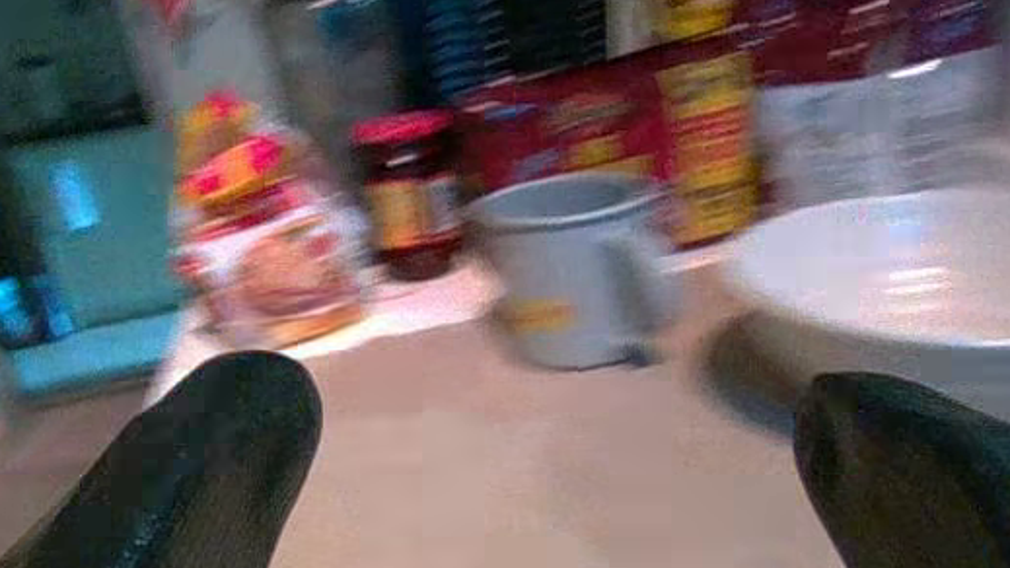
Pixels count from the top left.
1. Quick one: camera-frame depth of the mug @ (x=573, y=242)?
Maybe 34 cm.
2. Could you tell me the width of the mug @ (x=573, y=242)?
8 cm, roughly.
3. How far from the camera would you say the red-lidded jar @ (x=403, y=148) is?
The depth is 50 cm.
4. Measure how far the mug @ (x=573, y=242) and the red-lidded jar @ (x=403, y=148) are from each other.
About 20 cm apart.
